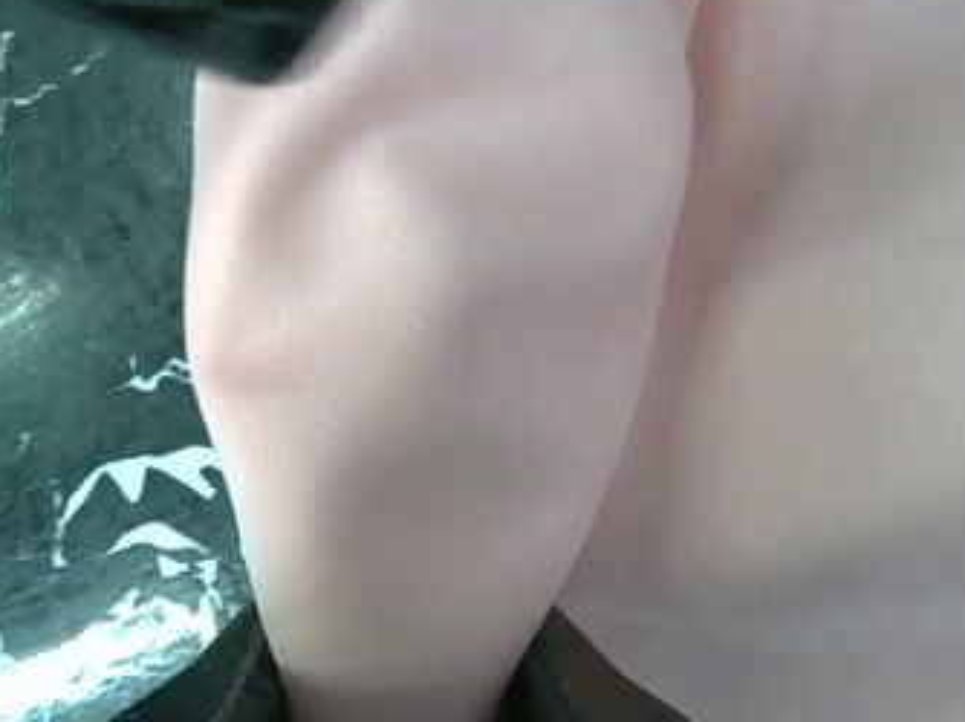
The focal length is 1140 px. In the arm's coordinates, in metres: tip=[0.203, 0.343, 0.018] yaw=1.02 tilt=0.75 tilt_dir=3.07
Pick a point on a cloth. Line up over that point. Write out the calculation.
Cloth: pixel (769, 255)
Where the gripper would land: (432, 583)
Error right in the image ≈ 0.043 m
Error up in the image ≈ 0.045 m
Image right, in the arm's axes = (cos(yaw), sin(yaw)) = (cos(1.02), sin(1.02)) = (0.523, 0.852)
Image up, in the arm's axes = (-sin(yaw), cos(yaw)) = (-0.852, 0.523)
Move = error right × image right + error up × image up = 0.043 × (0.523, 0.852) + 0.045 × (-0.852, 0.523) = (-0.016, 0.060) m
New position = tip + move = (0.203, 0.343) + (-0.016, 0.060) = (0.187, 0.403) m
Length of the move = √((-0.016)² + 0.060²) = 0.062 m
Lined up before the move (within 0.02 m)? 0.062 ≥ 0.02, so no
